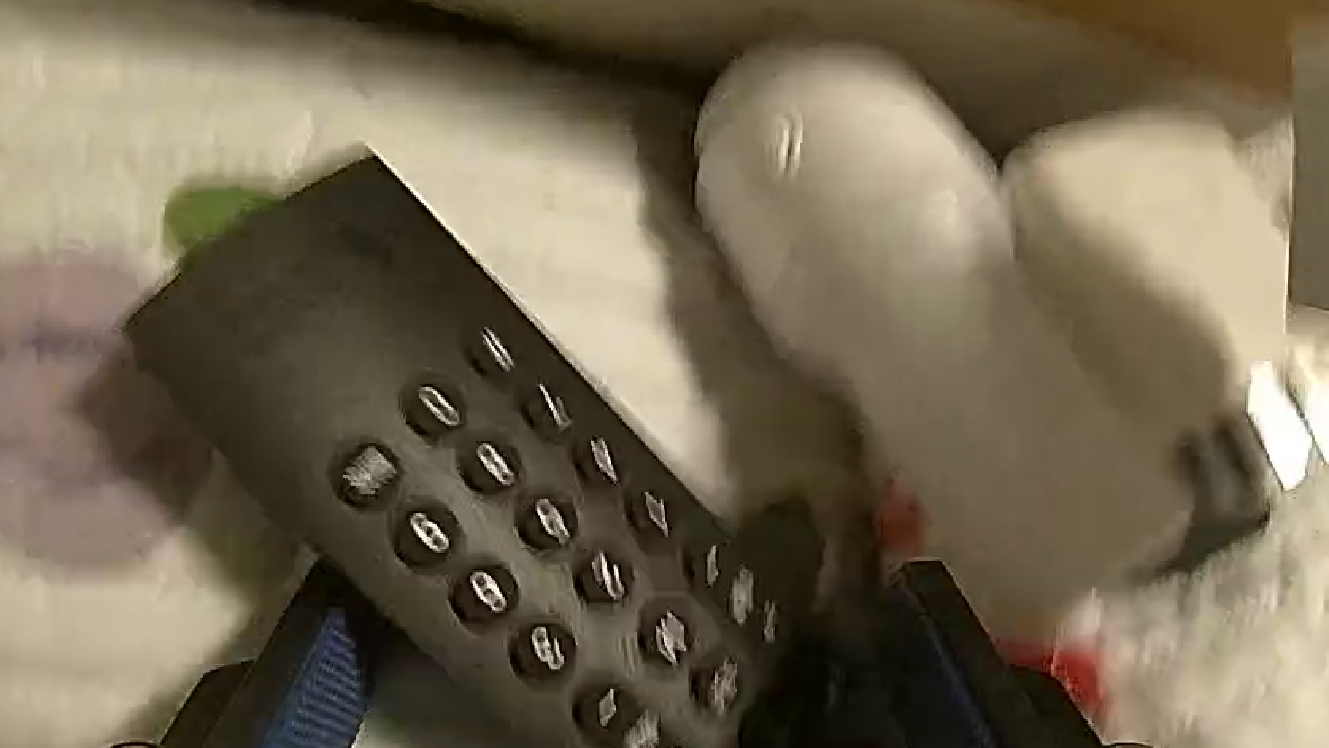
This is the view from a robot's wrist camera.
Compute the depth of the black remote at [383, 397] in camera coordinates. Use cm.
10.4
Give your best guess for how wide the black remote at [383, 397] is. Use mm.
35
